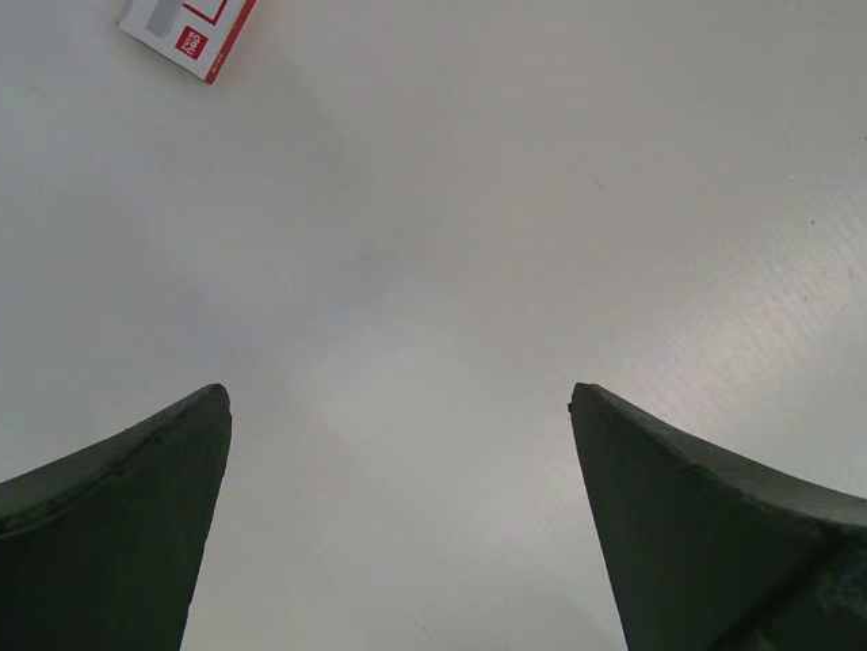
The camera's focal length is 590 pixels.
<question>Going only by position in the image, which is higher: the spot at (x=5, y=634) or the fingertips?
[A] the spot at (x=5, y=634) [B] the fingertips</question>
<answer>[B]</answer>
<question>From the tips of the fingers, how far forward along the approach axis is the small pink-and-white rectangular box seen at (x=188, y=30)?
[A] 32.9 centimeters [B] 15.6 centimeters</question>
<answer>[B]</answer>
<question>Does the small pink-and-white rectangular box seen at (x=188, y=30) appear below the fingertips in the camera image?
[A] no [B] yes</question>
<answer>[A]</answer>
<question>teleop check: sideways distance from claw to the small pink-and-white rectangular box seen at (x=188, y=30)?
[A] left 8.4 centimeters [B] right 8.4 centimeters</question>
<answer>[A]</answer>
